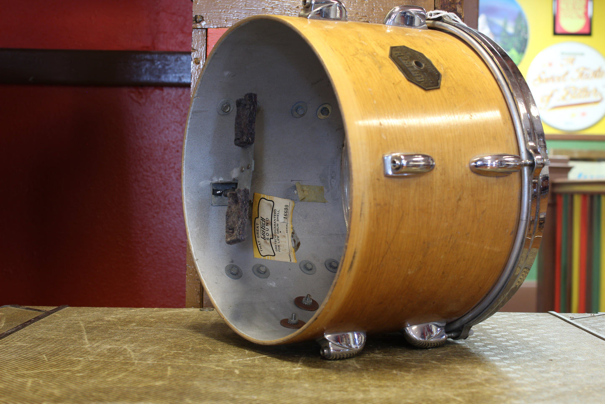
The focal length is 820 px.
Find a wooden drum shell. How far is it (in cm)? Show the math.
Position in the image: (415, 212)
Opposite edges: (398, 28), (420, 321)
Apparent size = sqrt((420 - 398)^2 + (321 - 28)^2) = 294 px
Physical size ≈ 30.9 cm
Distance from the camera = focal length * physical size / apparent size = 820 * 30.9 / 294 = 86.2 cm
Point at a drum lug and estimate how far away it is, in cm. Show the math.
Position in the image: (498, 164)
Opposite edges: (468, 165), (534, 162)
Apparent size = sqrt((534 - 468)^2 + (165 - 162)^2) = 66 px
Physical size ≈ 6.9 cm
Distance from the camera = focal length * physical size / apparent size = 820 * 6.9 / 66 = 85.7 cm
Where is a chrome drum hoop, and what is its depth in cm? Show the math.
Position in the image: (528, 175)
Opposite edges: (494, 42), (504, 304)
Apparent size = sqrt((504 - 494)^2 + (304 - 42)^2) = 262 px
Physical size ≈ 28.8 cm
Distance from the camera = focal length * physical size / apparent size = 820 * 28.8 / 262 = 90.1 cm
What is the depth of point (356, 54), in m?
0.875
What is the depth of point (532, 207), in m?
0.888
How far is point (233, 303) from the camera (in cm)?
104.4
